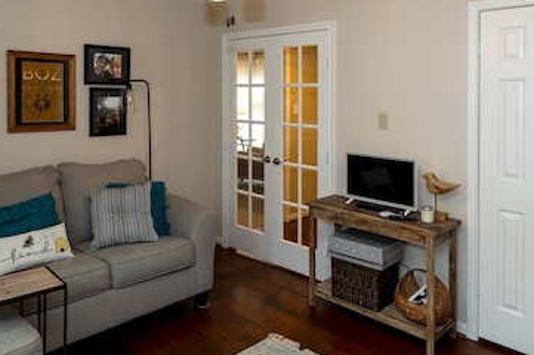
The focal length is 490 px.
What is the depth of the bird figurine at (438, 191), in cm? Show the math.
Edge pixels: (435, 173), (436, 222)
Physical span ≈ 30.5 cm
Apparent span = sqrt((436 - 435)^2 + (222 - 173)^2) = 49 px
Depth = focal length * physical span / apparent span = 490 * 30.5 / 49 = 305.0 cm
